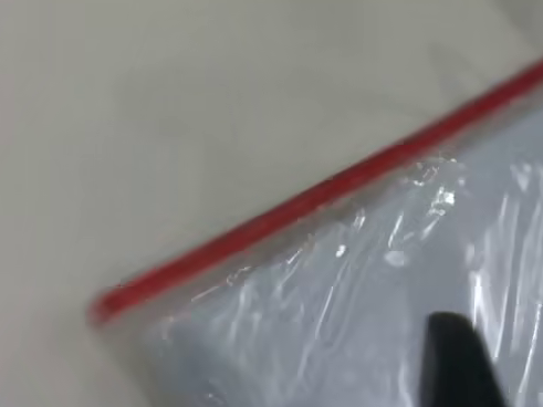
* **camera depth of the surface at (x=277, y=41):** 0.319m
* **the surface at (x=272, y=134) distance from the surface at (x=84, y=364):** 0.121m
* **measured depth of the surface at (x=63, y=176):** 0.274m
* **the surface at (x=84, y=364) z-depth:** 0.244m
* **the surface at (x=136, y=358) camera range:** 0.247m
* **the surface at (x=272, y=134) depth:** 0.295m
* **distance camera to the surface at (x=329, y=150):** 0.296m
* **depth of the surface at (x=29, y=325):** 0.247m
